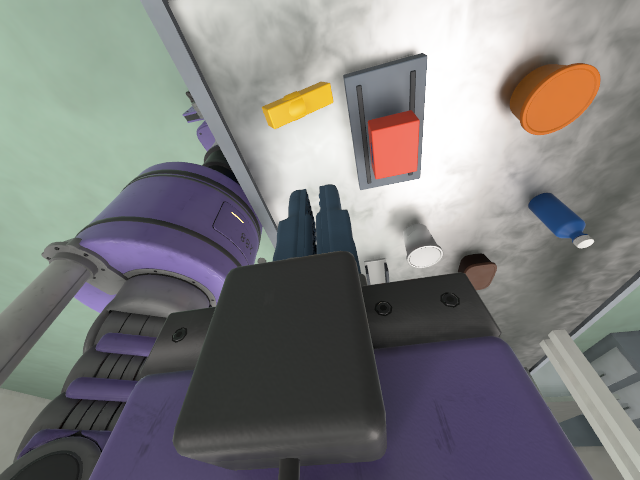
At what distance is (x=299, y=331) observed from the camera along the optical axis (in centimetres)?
4.3

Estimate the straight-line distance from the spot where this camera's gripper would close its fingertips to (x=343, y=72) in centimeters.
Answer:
37.7

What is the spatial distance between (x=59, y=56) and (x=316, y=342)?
6.041 feet

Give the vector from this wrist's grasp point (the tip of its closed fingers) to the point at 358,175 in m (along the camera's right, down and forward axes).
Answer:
(0.084, -0.115, 0.362)

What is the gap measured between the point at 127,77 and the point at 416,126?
1.49 meters

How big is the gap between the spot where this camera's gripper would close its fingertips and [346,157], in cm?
40.9

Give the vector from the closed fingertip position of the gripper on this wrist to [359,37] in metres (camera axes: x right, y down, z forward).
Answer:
(0.064, -0.299, 0.231)

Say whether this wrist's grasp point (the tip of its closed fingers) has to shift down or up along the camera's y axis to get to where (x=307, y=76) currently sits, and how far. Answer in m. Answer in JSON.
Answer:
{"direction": "up", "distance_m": 0.262}

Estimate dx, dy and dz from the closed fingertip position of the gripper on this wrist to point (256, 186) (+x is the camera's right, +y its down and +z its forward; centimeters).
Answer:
(-14.8, -10.4, 41.9)

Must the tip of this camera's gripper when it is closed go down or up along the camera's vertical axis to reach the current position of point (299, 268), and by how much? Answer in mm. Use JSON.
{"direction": "down", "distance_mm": 28}

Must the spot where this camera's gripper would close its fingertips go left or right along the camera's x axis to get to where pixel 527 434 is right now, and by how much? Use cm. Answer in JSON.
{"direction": "right", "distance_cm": 3.9}

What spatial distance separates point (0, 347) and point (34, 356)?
18.386ft

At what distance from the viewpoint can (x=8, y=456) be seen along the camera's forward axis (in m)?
4.99

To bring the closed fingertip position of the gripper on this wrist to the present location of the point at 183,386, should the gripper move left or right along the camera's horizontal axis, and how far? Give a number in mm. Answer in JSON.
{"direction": "left", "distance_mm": 32}

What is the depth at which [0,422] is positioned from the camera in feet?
16.26

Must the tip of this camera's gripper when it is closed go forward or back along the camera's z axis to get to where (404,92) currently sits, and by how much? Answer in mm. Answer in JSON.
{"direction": "forward", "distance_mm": 252}

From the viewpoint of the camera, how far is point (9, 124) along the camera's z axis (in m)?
1.34

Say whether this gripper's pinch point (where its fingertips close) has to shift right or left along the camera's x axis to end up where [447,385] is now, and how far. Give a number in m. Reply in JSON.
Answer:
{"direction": "right", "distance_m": 0.028}

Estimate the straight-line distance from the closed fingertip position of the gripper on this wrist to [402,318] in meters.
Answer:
0.10

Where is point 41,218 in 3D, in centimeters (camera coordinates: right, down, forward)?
(-207.5, -16.0, 182.2)
